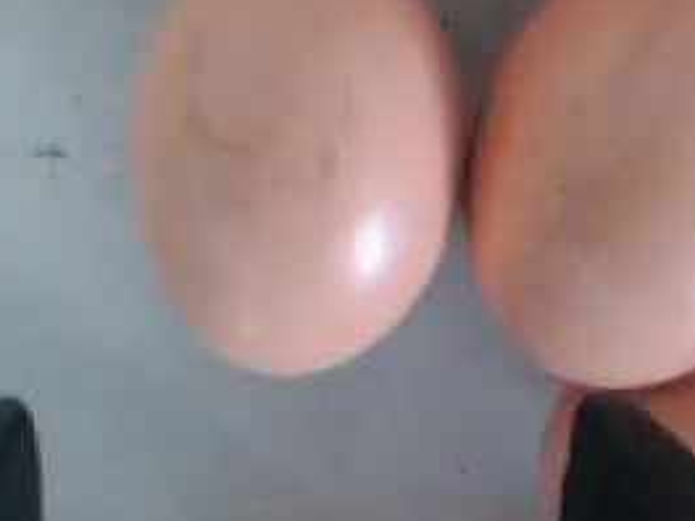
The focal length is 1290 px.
Is the separation between pixel (398,422) and the camera under 88 mm? Answer yes or no.
No

What's the camera depth reading for pixel (93,27)?
Approximately 191 mm

Which lies at the greater depth: pixel (648,240) or pixel (140,51)?
Pixel (140,51)

What's the depth to pixel (261,148)?
Approximately 151 mm

